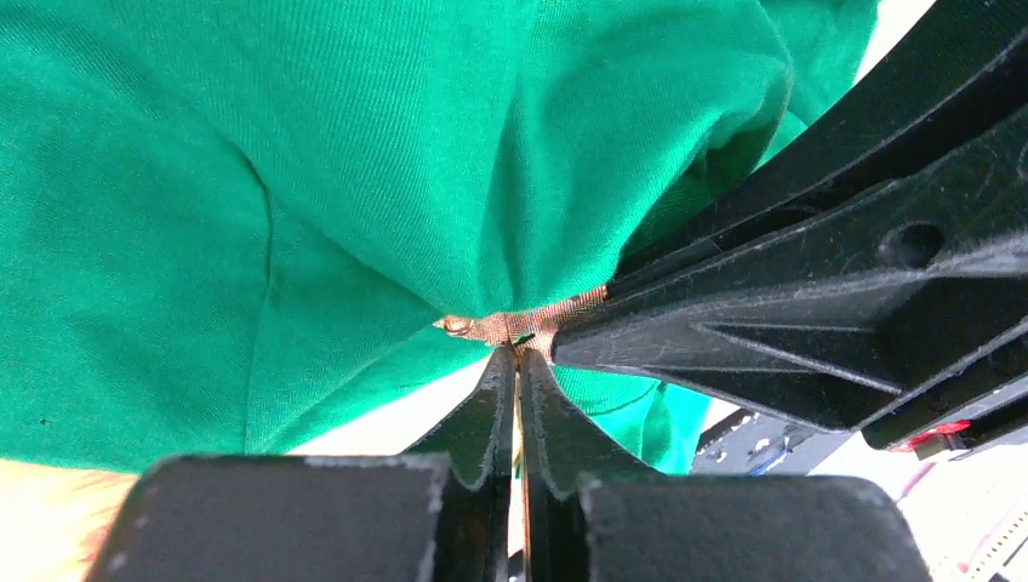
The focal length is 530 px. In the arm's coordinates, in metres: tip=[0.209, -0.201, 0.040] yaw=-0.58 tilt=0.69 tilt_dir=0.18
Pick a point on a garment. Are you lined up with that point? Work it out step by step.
Garment: at (308, 175)
Where the gripper would land, going straight down: (471, 313)
Offset right in the image ~ -0.048 m
Offset up in the image ~ 0.055 m
Image right, in the arm's axes = (cos(yaw), sin(yaw)) = (cos(-0.58), sin(-0.58)) = (0.836, -0.548)
Image up, in the arm's axes = (-sin(yaw), cos(yaw)) = (0.548, 0.836)
Move = offset right * image right + offset up * image up = -0.048 * (0.836, -0.548) + 0.055 * (0.548, 0.836) = (-0.010, 0.072) m
New position = tip + move = (0.209, -0.201) + (-0.010, 0.072) = (0.199, -0.129) m
Length of the move = sqrt((-0.010)**2 + 0.072**2) = 0.073 m
Lined up (within 0.02 m)? 0.073 >= 0.02, so no
